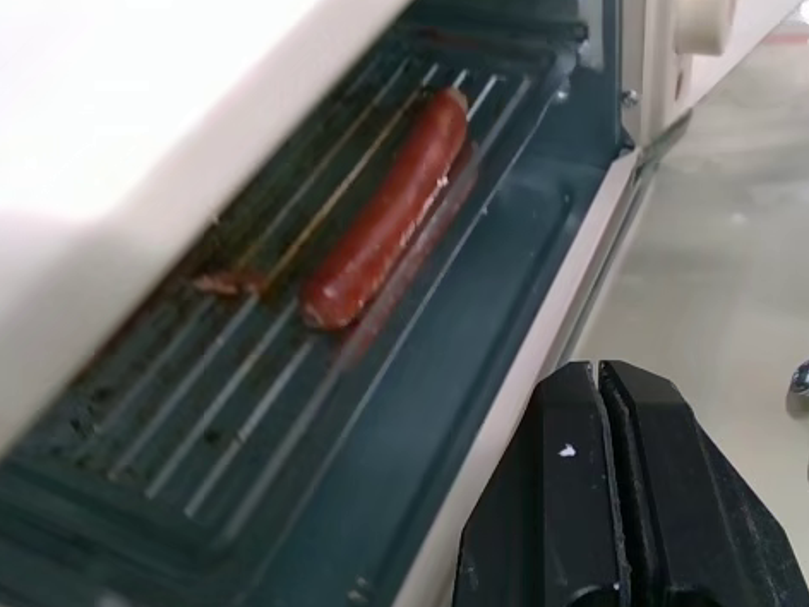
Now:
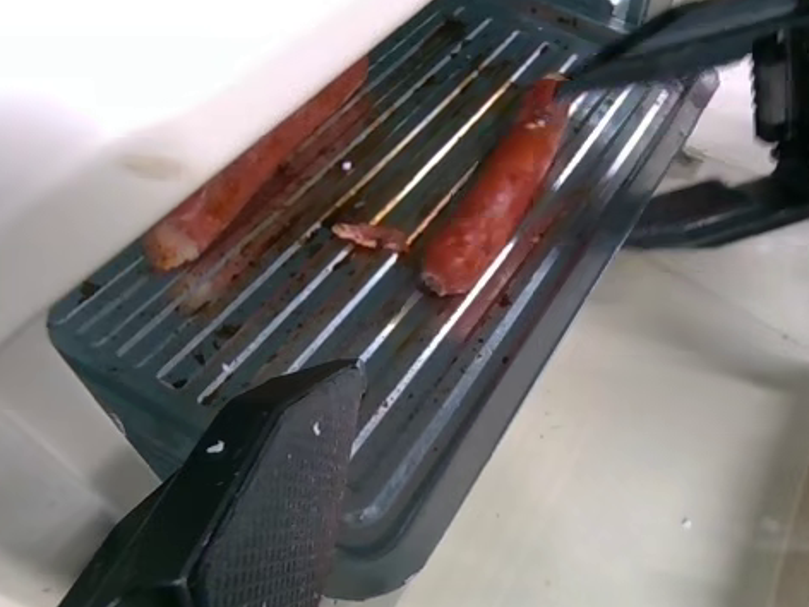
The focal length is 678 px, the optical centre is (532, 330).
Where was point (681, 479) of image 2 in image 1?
hidden
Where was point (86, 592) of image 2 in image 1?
on the gripper
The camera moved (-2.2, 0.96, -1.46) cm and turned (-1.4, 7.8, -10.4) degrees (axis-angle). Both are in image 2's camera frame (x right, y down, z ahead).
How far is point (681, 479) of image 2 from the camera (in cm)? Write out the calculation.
Match in image 1: hidden, so can't triangulate
Depth: about 25.0 cm
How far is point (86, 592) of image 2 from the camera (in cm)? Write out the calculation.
Match in image 1: it moves with the camera, so can't triangulate
Depth: about 5.7 cm
